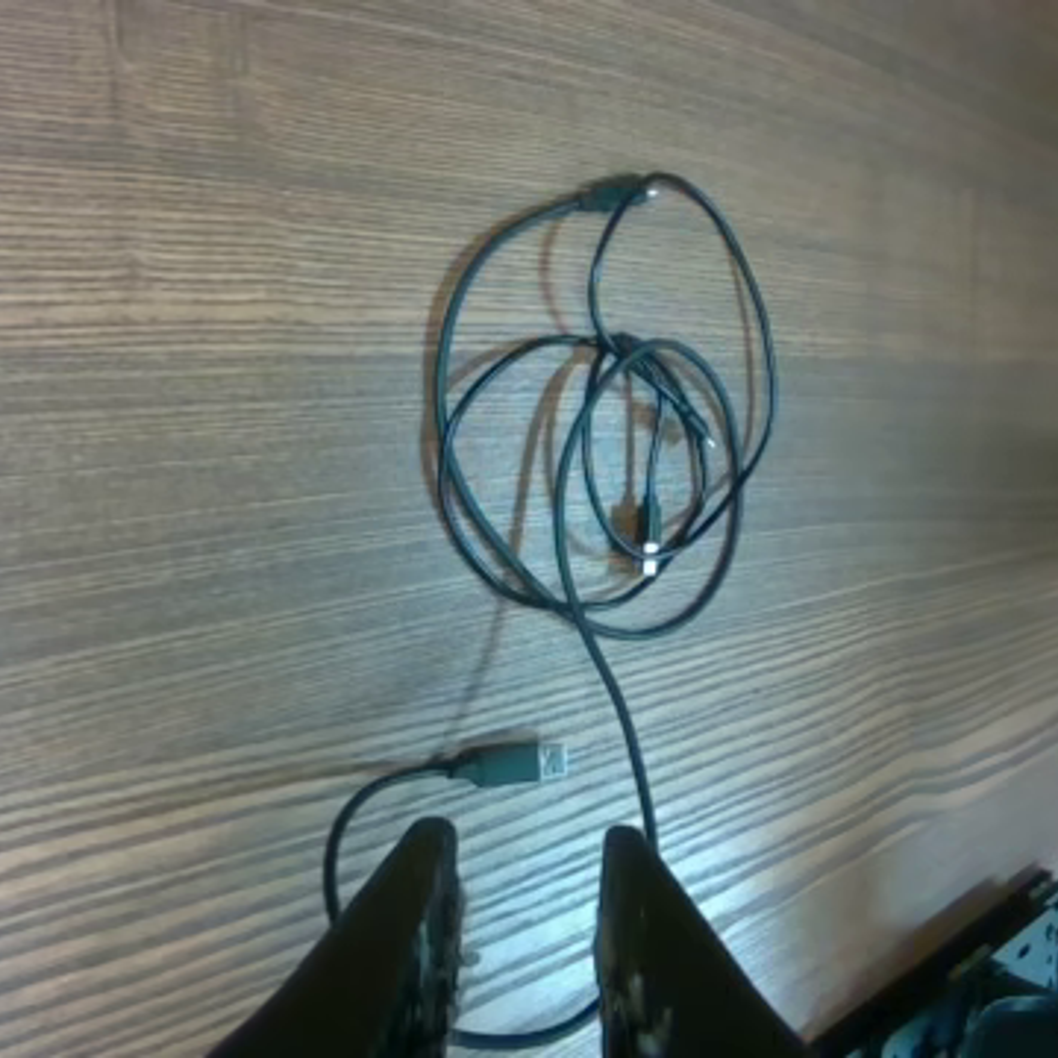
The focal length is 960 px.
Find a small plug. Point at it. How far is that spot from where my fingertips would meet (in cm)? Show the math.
Where the fingertips would meet: at (530, 869), depth ≈ 9.5 cm
Small plug: at (515, 762), depth ≈ 34.9 cm
Forward = object depth - fingertip depth = 34.9 - 9.5 = 25.4 cm
Right of the fingertips ≈ -0.8 cm
Down from the fingertips ≈ 5.1 cm
Distance = √(forward² + right² + down²) = √(25.4² + (-0.8)² + 5.1²) = 25.9 cm
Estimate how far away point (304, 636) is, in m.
0.30
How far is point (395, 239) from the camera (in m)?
0.32
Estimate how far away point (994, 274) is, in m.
0.57
